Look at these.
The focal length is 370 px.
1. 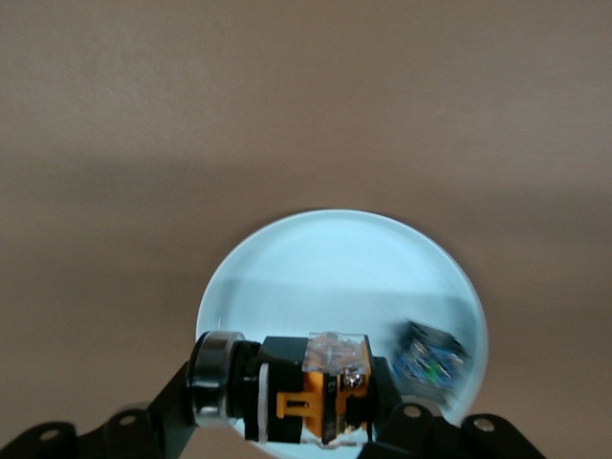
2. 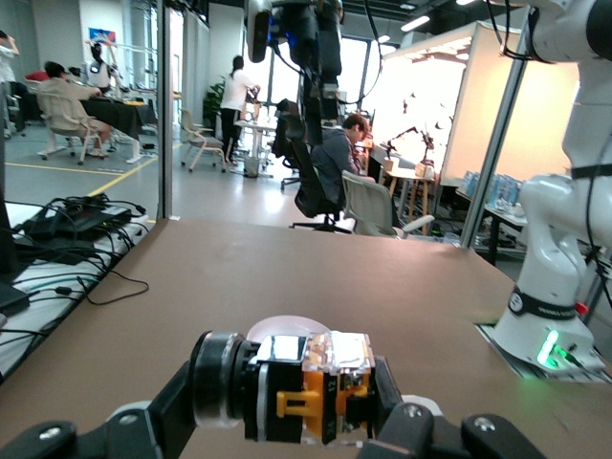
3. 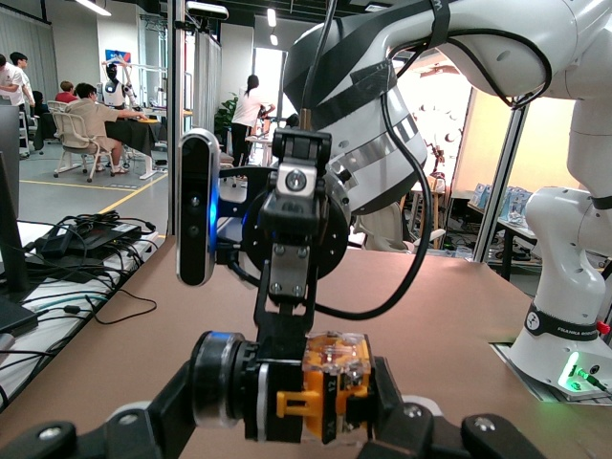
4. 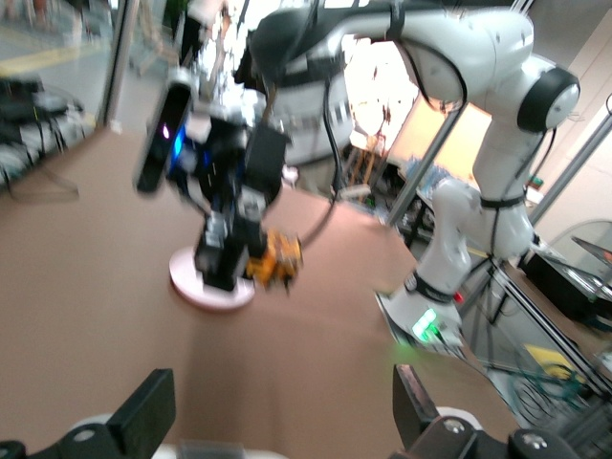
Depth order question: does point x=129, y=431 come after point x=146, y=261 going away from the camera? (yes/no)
no
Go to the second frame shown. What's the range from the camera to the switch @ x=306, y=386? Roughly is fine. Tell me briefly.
Roughly 0.13 meters from the viewpoint.
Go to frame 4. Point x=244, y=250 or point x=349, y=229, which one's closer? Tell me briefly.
Going with point x=244, y=250.
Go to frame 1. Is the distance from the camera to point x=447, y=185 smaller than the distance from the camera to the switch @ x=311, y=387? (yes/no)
no
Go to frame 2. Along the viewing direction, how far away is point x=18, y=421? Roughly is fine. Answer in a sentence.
It's about 0.53 meters away.
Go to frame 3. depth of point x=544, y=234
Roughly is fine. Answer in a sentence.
That's 0.77 meters.
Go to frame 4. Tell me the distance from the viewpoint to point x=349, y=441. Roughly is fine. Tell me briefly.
Roughly 0.63 meters.
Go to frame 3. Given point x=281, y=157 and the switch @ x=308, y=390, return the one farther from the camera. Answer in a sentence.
Point x=281, y=157 is more distant.
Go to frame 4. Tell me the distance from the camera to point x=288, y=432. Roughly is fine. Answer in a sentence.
Its depth is about 0.60 meters.
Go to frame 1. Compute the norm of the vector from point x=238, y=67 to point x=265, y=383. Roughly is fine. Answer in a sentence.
The distance is about 0.18 meters.
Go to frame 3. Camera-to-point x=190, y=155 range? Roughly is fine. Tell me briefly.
Estimated at 0.24 meters.
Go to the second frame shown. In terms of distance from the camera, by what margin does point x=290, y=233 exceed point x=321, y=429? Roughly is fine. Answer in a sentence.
It's 1.33 meters farther away.
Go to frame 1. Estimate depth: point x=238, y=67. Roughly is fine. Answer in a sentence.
I'd estimate 0.22 meters.
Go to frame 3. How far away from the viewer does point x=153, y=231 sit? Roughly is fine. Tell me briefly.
Maybe 1.45 meters.
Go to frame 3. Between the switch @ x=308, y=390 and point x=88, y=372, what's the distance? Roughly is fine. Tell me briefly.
0.71 meters
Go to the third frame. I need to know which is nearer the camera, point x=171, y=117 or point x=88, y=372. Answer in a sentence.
I'd say point x=88, y=372.
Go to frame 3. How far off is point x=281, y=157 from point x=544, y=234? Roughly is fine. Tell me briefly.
Around 0.76 meters.
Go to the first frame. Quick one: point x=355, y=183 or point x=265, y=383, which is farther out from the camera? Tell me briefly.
Point x=355, y=183, I'd say.
